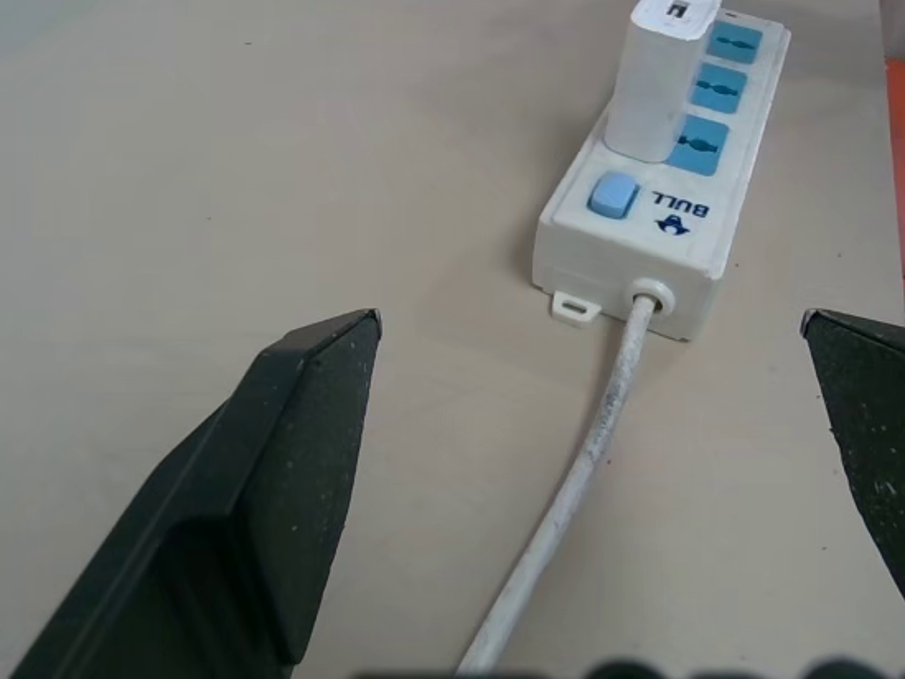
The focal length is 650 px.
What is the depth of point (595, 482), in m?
0.179
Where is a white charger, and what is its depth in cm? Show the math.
Pixel: (661, 68)
Edge pixels: (621, 57), (694, 81)
Size in the image = sqrt((694 - 621)^2 + (81 - 57)^2) = 77 px
True size: about 2.2 cm
Distance = focal length * true size / size in the image = 650 * 2.2 / 77 = 18.6 cm
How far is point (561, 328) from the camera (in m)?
0.210
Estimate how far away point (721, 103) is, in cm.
23.2
